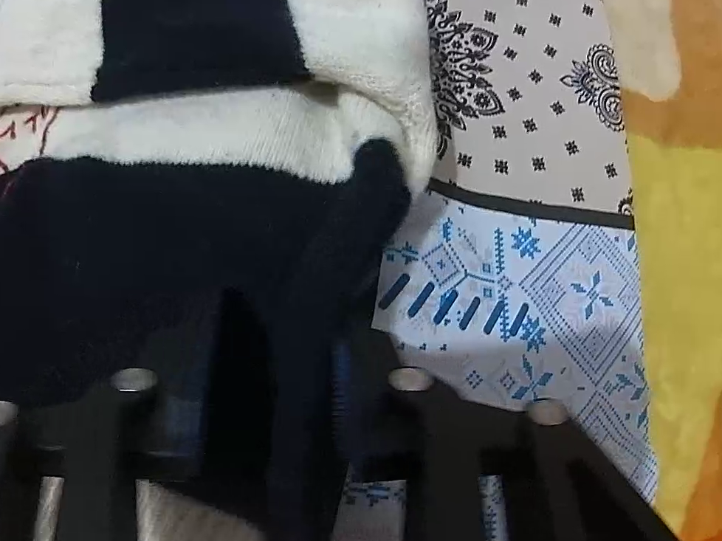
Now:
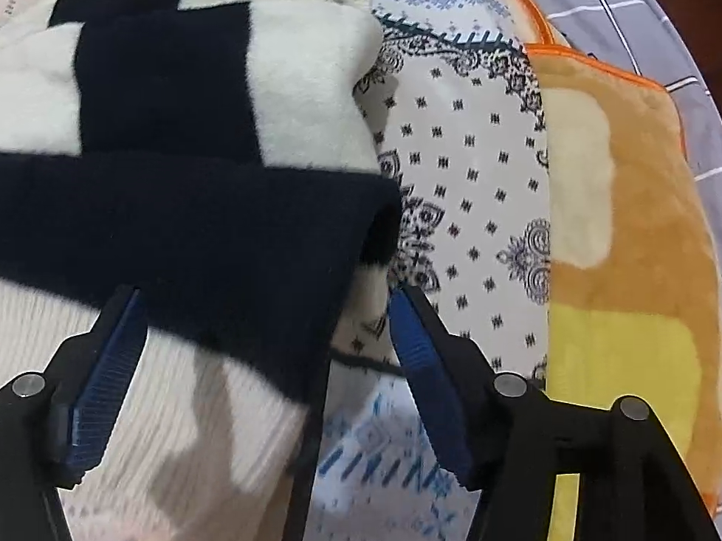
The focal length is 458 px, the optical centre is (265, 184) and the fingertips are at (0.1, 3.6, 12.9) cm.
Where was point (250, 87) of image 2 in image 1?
out of view
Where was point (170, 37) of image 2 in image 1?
out of view
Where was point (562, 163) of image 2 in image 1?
out of view
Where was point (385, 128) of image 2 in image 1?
out of view
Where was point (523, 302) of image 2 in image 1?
[597, 128]
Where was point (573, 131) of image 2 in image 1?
out of view
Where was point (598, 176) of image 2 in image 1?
[654, 3]
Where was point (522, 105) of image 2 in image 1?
out of view
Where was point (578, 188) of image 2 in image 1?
[635, 15]
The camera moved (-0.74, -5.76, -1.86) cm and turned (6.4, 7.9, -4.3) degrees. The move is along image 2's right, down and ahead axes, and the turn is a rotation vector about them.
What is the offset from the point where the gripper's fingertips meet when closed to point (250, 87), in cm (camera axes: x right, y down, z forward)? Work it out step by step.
In image 1: out of view, so can't triangulate
Depth ≈ 20.8 cm
Right of the camera = (x - centre x) × depth / focal length = (250 - 265) × 20.8 / 458 = -0.7 cm
Down from the camera = (y - centre y) × depth / focal length = (87 - 184) × 20.8 / 458 = -4.4 cm
From the fingertips = (right, down, depth) - fingertips = (-0.7, -4.4, 20.8) - (0.1, 3.6, 12.9) = (-0.8, -8.0, 7.9) cm
Would the fingertips close on that exact spot? no
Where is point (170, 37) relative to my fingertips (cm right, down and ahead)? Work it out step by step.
In image 1: out of view, so can't triangulate
Depth ≈ 22.6 cm
Right of the camera ≈ -4.9 cm
Down from the camera ≈ -7.7 cm
From the fingertips = (right, down, depth) - fingertips = (-4.9, -7.7, 22.6) - (0.1, 3.6, 12.9) = (-5.0, -11.3, 9.7) cm
Would the fingertips close on that exact spot? no
